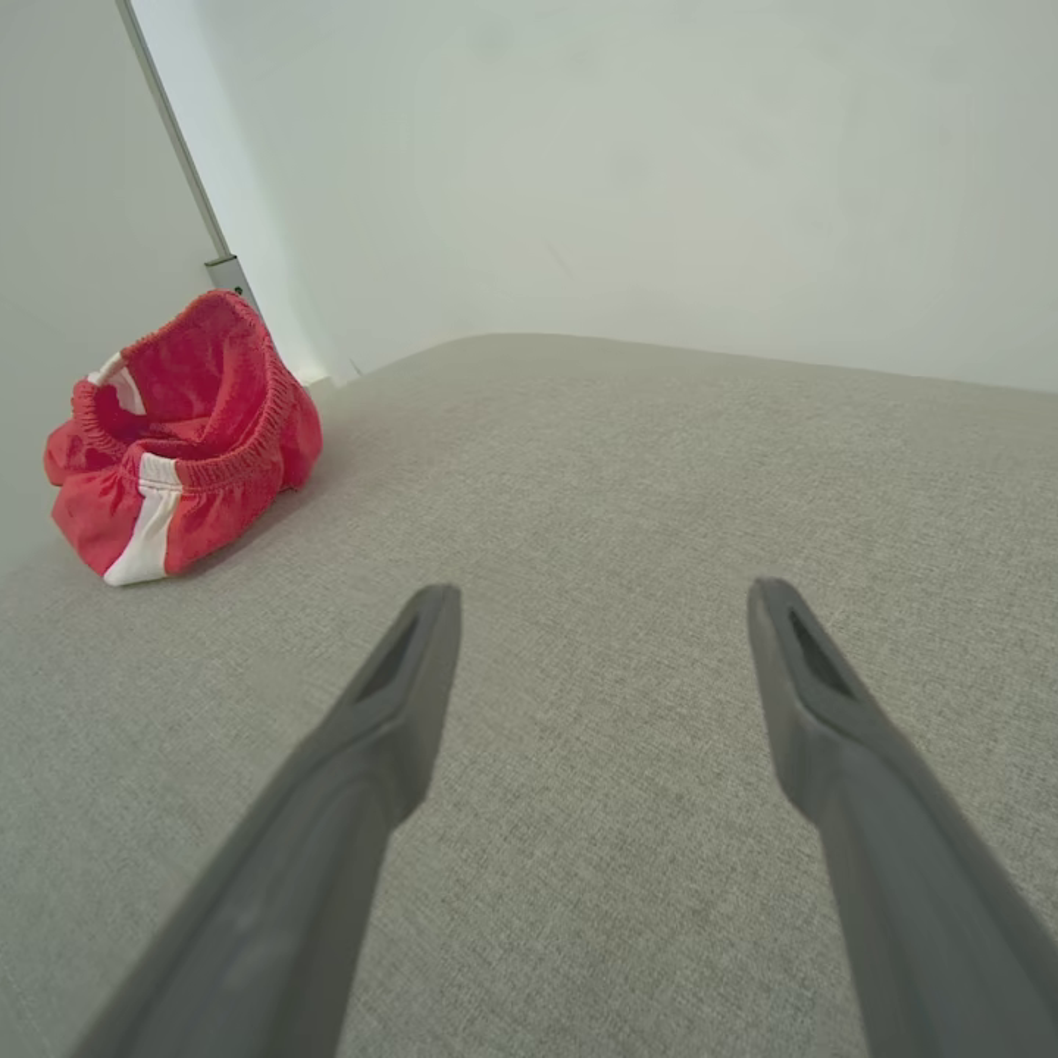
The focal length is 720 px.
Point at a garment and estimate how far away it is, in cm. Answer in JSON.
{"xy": [188, 438], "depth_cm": 37.2}
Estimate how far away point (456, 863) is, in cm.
20.4
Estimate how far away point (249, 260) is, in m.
1.007
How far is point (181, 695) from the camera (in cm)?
28.8
